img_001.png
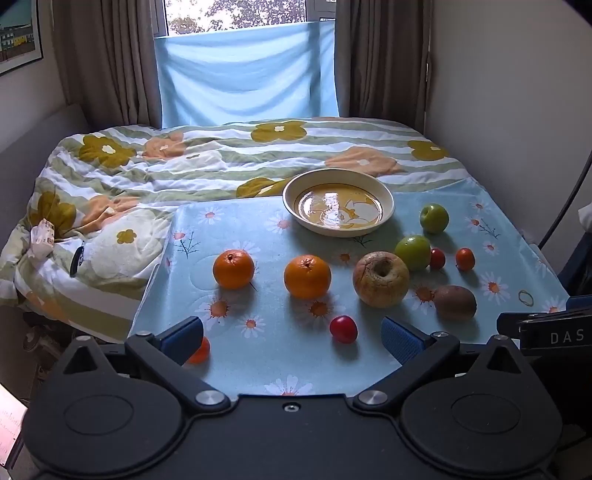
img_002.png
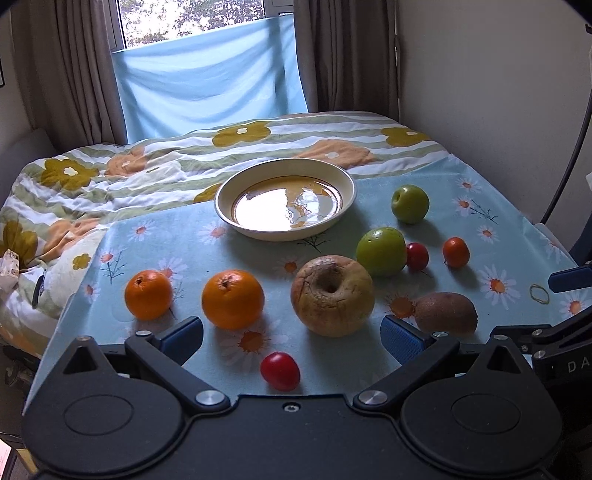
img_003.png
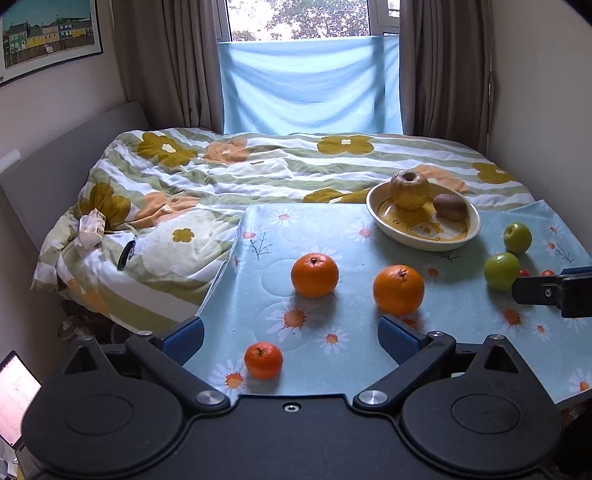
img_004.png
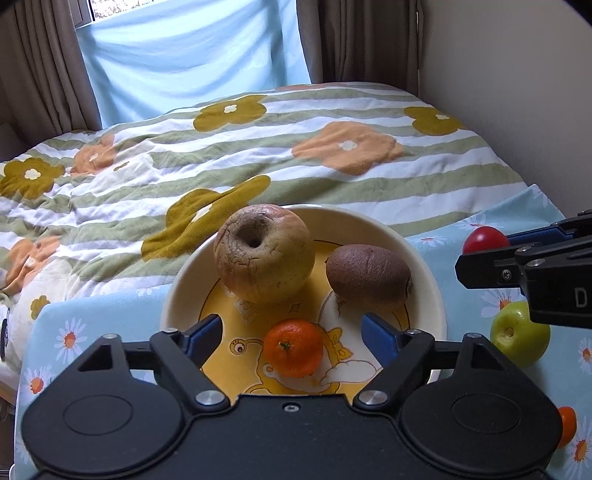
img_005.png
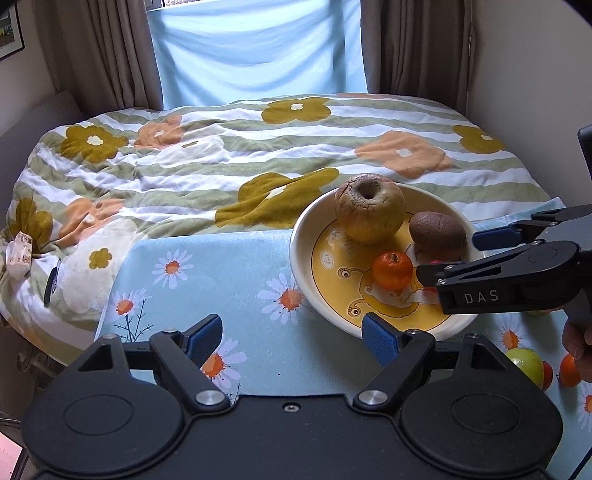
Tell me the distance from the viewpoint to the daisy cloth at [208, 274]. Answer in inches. 11.3 inches
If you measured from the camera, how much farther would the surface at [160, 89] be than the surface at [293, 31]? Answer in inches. 6.2 inches
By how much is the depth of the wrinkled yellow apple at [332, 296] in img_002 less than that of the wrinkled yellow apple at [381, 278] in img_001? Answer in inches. 3.8 inches
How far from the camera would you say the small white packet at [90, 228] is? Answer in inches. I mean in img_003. 30.6 inches
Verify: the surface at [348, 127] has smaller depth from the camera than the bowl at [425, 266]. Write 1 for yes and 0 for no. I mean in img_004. 0
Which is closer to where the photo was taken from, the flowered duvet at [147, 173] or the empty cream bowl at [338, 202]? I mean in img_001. the empty cream bowl
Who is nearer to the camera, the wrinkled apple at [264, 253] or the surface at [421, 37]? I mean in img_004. the wrinkled apple at [264, 253]
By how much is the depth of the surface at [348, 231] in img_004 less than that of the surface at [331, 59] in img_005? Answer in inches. 37.1 inches
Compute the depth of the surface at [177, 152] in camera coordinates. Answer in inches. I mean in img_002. 41.4 inches
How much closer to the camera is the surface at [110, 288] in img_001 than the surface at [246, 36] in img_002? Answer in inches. 20.1 inches
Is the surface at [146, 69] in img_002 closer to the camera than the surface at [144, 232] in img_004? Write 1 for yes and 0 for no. 0
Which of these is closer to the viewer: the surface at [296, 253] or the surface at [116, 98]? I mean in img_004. the surface at [296, 253]
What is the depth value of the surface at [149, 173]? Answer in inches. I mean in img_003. 40.9 inches
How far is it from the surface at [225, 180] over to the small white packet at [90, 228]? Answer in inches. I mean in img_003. 21.8 inches
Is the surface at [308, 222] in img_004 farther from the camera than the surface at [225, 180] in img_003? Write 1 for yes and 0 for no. 0
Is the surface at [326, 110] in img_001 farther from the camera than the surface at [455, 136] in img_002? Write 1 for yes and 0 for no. 1
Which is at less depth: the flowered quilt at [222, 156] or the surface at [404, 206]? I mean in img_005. the surface at [404, 206]
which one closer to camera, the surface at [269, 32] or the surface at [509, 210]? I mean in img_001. the surface at [509, 210]
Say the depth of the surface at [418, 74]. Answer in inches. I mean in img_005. 41.7 inches
